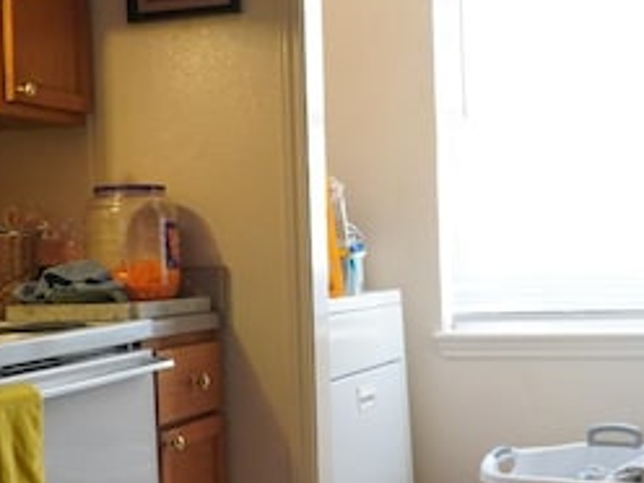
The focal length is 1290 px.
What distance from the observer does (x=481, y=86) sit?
3.97 meters

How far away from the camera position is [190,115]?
116 inches

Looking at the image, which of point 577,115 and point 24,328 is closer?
point 24,328

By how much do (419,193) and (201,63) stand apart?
1141mm

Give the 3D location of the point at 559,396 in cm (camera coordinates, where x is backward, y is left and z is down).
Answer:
(-379, -70, 46)

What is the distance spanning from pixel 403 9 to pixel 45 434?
2.17 metres

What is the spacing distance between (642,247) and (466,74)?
756mm

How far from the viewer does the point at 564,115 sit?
3.88 meters

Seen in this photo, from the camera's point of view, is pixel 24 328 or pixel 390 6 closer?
pixel 24 328

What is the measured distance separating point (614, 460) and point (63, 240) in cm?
159

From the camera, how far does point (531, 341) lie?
149 inches

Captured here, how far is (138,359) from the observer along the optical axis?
2.48 m

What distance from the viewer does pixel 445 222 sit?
3.91 meters

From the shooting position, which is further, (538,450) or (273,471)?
(538,450)

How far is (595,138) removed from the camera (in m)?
3.85

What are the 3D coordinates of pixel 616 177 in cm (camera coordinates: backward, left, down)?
(-382, -87, -19)

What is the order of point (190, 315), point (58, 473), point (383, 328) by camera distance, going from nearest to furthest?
point (58, 473) → point (190, 315) → point (383, 328)

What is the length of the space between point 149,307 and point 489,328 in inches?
61.4

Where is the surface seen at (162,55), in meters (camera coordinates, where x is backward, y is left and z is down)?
(-2.98, 0.37, -0.42)

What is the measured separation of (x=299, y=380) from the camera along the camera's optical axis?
2.88 metres

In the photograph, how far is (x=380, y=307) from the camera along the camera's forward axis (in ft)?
11.4

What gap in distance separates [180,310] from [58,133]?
23.8 inches

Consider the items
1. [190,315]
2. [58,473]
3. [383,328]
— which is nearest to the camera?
[58,473]
